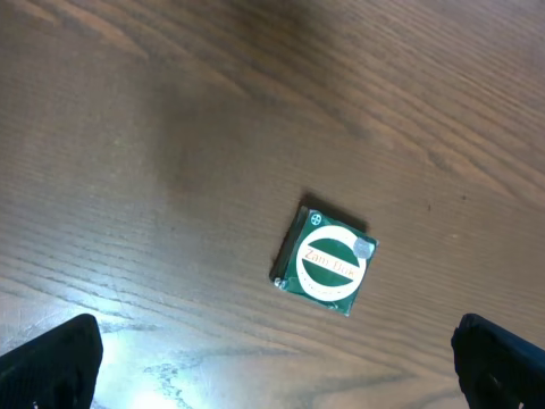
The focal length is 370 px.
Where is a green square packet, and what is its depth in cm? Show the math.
Position in the image: (328, 250)
Opposite edges: (283, 243), (363, 277)
Apparent size = √((363 - 283)² + (277 - 243)²) = 87 px
Physical size ≈ 6.6 cm
Distance from the camera = focal length × physical size / apparent size = 370 × 6.6 / 87 = 28.1 cm
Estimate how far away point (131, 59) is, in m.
0.253
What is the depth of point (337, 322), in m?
0.300
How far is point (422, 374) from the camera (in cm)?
32.4
